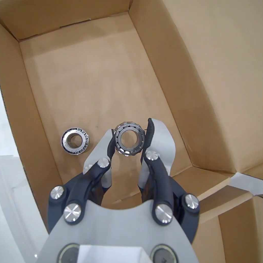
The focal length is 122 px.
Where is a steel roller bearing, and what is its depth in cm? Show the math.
Pixel: (129, 151)
Edges: (128, 121), (131, 155)
Apparent size = sqrt((131 - 128)**2 + (155 - 121)**2) = 34 px
Real size ~ 3.4 cm
Depth = focal length * real size / apparent size = 122 * 3.4 / 34 = 12.2 cm
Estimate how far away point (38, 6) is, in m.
0.153
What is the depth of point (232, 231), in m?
0.157
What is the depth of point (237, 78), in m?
0.135
